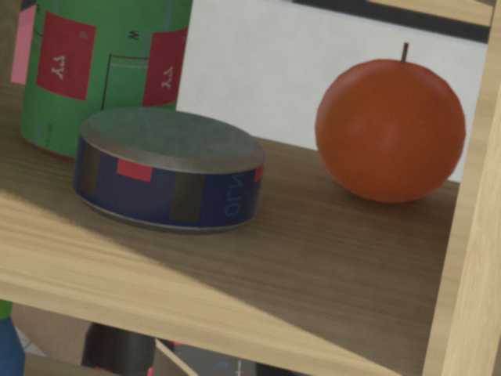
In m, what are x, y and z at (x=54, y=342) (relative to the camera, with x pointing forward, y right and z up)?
(1.580, -0.144, -0.113)

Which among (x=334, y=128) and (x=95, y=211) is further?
(x=334, y=128)

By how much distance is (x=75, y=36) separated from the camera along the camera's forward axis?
3.287ft

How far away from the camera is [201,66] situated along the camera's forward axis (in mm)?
2104

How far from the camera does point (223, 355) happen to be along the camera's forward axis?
4.956 ft

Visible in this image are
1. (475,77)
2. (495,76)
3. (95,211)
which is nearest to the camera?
(495,76)

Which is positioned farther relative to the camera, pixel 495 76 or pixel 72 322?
pixel 72 322

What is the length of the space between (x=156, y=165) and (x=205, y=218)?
3.3cm

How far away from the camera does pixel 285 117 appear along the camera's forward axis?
6.878 feet

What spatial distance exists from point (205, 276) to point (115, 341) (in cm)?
47.3

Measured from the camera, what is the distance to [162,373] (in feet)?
4.71

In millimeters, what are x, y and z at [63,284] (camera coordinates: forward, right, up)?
(864, -75, -39)

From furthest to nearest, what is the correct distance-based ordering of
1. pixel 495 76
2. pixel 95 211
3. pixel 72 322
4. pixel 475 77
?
pixel 475 77 → pixel 72 322 → pixel 95 211 → pixel 495 76

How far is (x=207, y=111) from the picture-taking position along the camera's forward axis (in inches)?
83.24

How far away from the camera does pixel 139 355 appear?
1.37m

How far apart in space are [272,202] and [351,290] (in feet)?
0.37

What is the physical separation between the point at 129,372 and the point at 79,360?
0.591ft

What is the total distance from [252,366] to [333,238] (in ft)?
1.83

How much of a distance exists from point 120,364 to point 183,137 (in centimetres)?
42.5

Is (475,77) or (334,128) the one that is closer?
(334,128)

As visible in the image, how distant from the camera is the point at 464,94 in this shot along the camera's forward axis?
80.62 inches

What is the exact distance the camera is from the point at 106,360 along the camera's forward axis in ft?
4.49

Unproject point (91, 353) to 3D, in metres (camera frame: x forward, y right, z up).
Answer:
(1.372, -0.101, -0.105)
